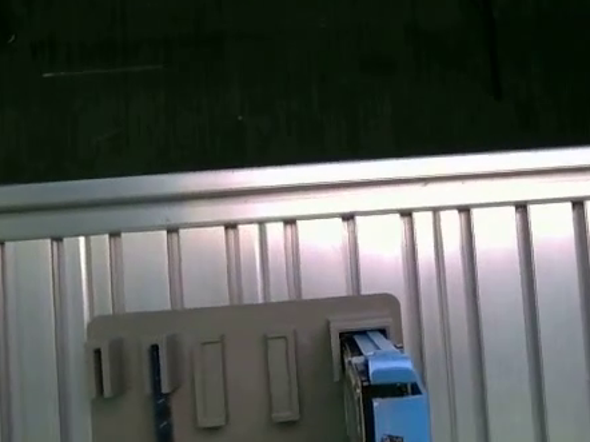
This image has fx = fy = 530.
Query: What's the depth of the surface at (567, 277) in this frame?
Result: 34.5 centimeters
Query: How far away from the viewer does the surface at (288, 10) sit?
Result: 121.2 centimeters
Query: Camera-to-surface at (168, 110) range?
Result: 120.6 centimeters
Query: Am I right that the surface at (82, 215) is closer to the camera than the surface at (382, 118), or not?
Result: Yes
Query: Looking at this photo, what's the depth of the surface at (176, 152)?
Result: 119.4 centimeters
